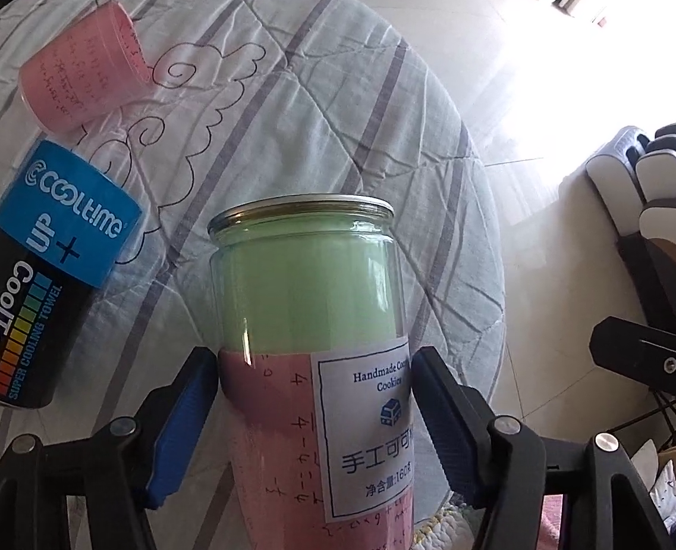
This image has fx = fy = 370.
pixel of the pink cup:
(87, 68)
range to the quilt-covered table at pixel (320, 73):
20.7 centimeters.
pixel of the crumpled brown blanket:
No crumpled brown blanket visible.
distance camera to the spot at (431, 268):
19.1 centimeters.
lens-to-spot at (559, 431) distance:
99.0 centimeters.
